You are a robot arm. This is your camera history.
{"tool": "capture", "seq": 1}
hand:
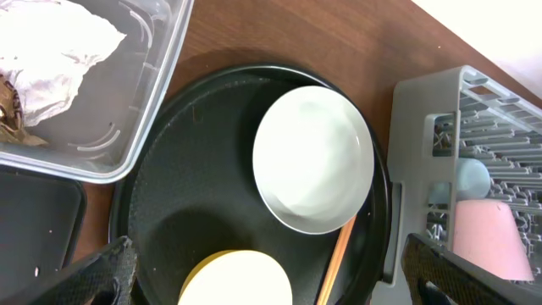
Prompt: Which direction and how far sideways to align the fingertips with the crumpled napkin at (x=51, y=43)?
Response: 17.9 centimeters left

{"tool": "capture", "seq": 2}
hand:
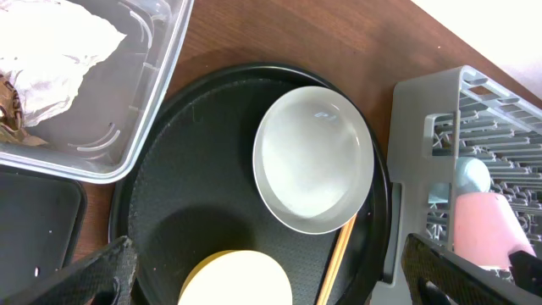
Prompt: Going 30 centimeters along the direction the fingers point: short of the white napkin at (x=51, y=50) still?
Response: No

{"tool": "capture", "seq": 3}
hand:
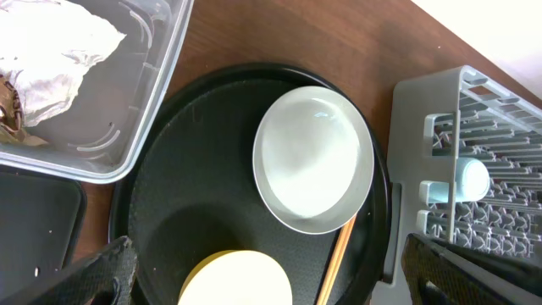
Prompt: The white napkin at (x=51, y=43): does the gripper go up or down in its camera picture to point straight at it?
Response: Up

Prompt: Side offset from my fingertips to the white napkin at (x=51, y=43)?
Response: 17.9 centimeters left

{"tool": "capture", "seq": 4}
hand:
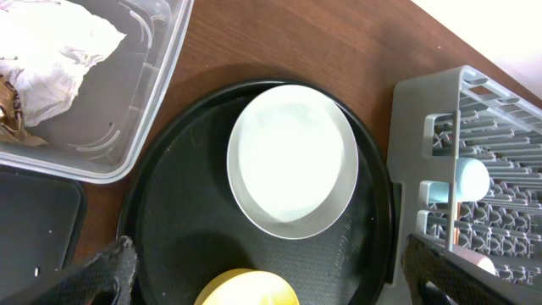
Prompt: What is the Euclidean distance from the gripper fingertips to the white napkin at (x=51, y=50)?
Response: 24.9 centimeters

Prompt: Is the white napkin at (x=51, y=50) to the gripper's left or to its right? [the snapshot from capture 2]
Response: Left

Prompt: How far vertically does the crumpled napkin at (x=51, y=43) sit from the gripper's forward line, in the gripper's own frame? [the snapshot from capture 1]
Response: 5.5 centimeters up

